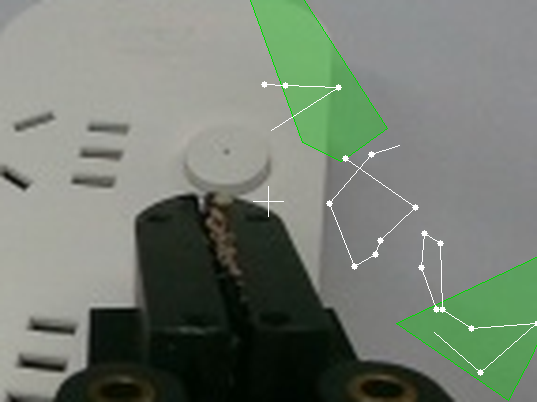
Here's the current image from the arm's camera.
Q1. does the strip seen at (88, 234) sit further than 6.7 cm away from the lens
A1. yes

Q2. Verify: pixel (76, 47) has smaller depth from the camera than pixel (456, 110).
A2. yes

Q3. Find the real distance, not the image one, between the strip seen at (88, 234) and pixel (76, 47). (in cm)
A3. about 5.0 cm

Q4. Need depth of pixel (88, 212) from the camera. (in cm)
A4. about 13.4 cm

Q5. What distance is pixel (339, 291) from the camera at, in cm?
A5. about 16.4 cm

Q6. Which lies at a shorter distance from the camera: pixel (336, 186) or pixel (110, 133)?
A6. pixel (110, 133)

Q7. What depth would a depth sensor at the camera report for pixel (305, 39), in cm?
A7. about 16.6 cm

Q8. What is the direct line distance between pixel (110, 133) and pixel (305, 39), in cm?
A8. about 4.5 cm

